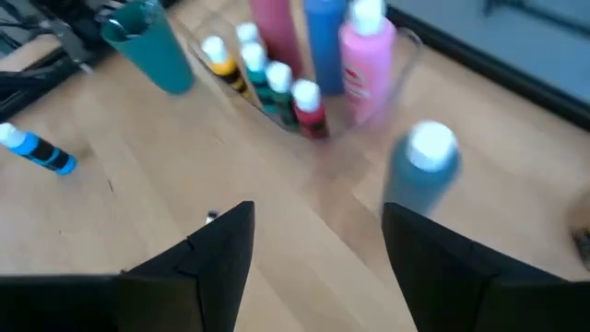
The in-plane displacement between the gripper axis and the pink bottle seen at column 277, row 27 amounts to 31 mm left and 85 mm up.
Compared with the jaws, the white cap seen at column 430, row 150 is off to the right.
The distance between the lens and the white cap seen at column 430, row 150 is 198 mm.
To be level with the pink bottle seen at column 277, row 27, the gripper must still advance 319 mm.
